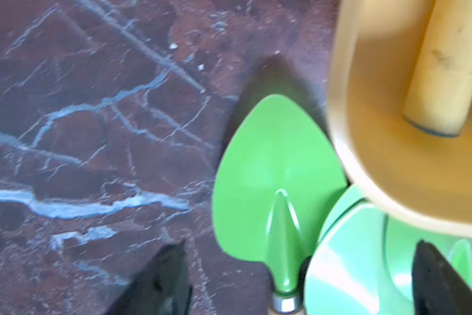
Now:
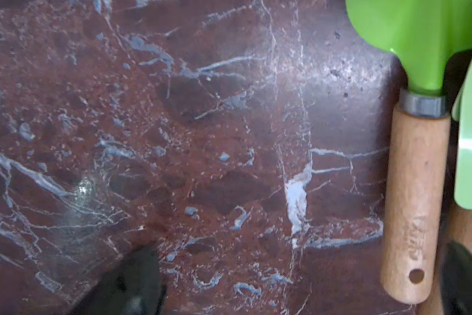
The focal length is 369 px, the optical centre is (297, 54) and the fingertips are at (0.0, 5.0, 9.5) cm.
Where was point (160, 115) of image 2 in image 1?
[102, 311]
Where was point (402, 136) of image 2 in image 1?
out of view
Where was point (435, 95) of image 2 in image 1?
[290, 295]
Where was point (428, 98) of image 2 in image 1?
[286, 298]
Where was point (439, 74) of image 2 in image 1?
[293, 277]
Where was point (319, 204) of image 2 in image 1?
out of view
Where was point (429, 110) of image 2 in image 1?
[286, 307]
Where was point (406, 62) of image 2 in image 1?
[270, 270]
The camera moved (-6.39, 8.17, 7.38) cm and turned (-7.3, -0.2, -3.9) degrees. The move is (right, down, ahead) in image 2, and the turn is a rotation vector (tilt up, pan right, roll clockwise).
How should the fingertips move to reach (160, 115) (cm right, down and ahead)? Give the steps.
Same point in image 1: (102, 311)
Lens distortion: small, but non-square pixels can throw off triangulation
Estimated depth ≈ 16.4 cm
Right of the camera = (x - centre x) · depth / focal length = (160 - 297) · 16.4 / 369 = -6.1 cm
Down from the camera = (y - centre y) · depth / focal length = (115 - 54) · 16.4 / 369 = 2.7 cm
From the fingertips = (right, down, depth) - fingertips = (-6.1, 2.7, 16.4) - (0.0, 5.0, 9.5) = (-6.1, -2.3, 6.9) cm
If I closed now, would that point be between the fingertips? no
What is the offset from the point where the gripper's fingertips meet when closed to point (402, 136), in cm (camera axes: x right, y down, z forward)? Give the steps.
Same point in image 1: out of view, so can't triangulate
Estimated depth ≈ 14.7 cm
Right of the camera ≈ 4.2 cm
Down from the camera ≈ 3.1 cm
From the fingertips = (right, down, depth) - fingertips = (4.2, 3.1, 14.7) - (0.0, 5.0, 9.5) = (4.2, -1.9, 5.2) cm
If I closed now, would that point be between the fingertips? no
